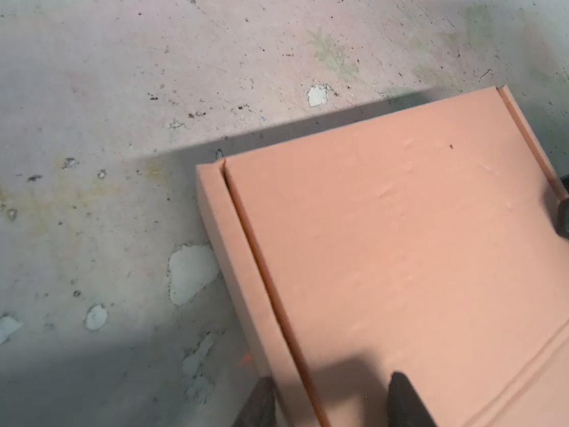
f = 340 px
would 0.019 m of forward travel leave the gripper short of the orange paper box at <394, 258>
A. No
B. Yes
B. Yes
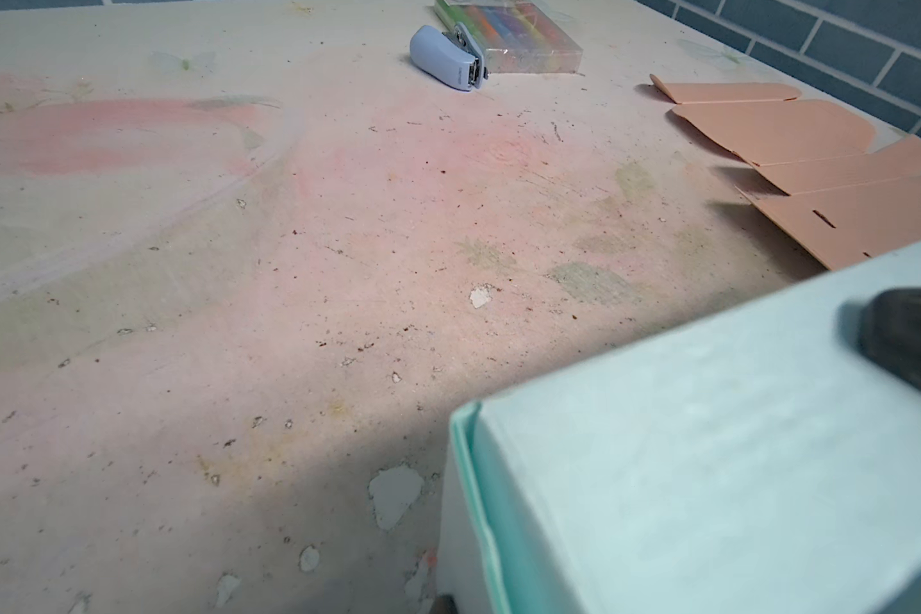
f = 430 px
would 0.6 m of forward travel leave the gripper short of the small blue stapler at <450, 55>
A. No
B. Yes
A. No
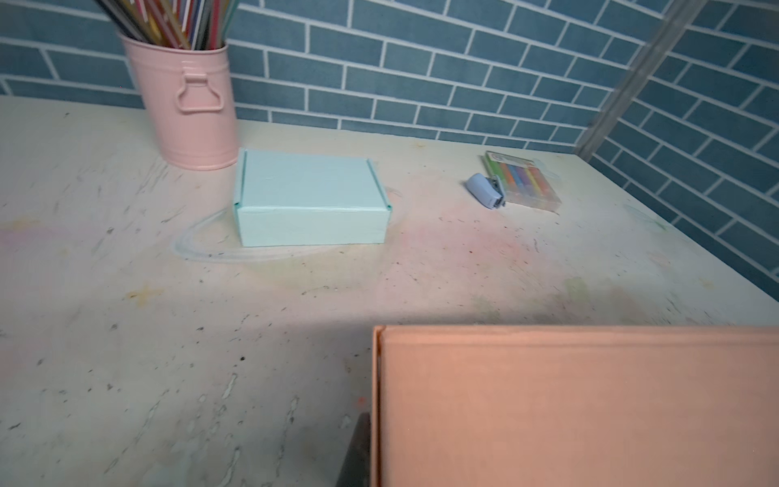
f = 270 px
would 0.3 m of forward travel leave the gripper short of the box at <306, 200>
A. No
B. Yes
A. No
